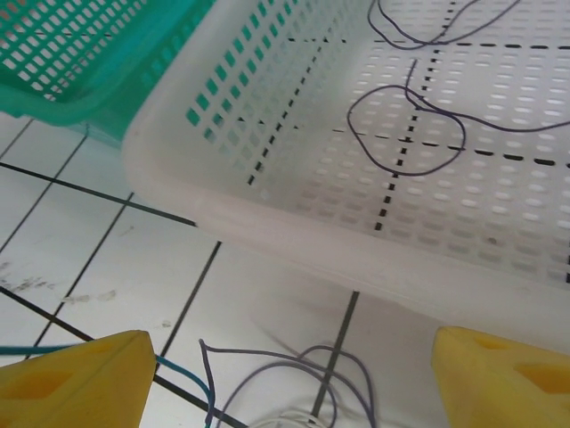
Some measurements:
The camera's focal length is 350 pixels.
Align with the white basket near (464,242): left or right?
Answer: right
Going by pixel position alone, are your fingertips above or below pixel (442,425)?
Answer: above
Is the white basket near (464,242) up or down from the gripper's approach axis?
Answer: down
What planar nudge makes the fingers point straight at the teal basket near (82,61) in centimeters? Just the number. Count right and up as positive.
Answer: [-22.3, +5.5]
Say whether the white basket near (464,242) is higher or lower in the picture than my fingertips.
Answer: higher
